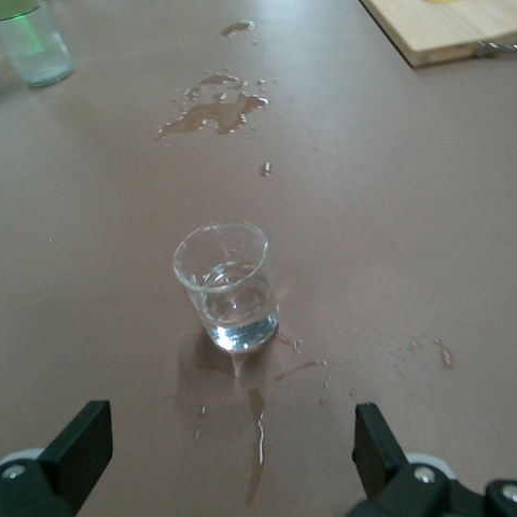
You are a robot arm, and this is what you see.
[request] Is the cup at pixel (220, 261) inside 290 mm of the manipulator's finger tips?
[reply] yep
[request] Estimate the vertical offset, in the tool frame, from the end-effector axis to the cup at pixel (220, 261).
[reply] 45 mm up
